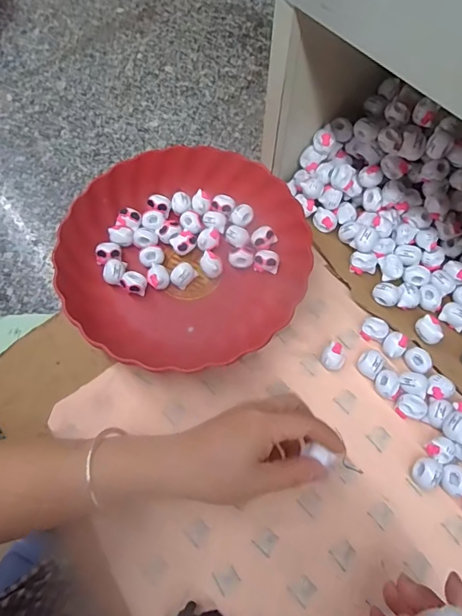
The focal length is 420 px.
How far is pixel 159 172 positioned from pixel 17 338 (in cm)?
23.1

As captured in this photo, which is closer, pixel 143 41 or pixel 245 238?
pixel 245 238

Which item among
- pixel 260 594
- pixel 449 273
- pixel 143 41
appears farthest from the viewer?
pixel 143 41

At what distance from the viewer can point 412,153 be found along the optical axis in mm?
398

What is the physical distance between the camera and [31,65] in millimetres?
580

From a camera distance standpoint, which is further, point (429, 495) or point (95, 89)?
point (95, 89)

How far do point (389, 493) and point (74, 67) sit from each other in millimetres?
643

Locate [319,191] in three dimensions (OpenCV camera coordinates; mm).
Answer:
(91, -119, 428)

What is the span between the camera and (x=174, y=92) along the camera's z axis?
56.0 cm

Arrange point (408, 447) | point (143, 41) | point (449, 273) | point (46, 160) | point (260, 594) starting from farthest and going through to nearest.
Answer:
point (143, 41) > point (46, 160) > point (449, 273) > point (408, 447) > point (260, 594)

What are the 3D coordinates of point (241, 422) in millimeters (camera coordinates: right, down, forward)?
(7, 84, 306)

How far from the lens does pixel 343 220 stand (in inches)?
17.17

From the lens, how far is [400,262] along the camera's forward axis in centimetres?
41.2

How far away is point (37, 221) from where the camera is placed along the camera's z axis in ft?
1.573

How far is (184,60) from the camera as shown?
0.581 m

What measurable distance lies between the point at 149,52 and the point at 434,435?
1.964 ft

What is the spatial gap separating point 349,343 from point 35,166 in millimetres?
424

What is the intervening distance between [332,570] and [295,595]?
36 mm

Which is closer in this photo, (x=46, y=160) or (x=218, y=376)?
(x=218, y=376)

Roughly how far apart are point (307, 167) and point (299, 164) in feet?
0.034

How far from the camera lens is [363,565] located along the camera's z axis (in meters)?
0.338

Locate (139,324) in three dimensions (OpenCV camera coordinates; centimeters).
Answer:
(-9.1, 1.7, 41.8)

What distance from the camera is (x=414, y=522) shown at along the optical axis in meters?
0.351
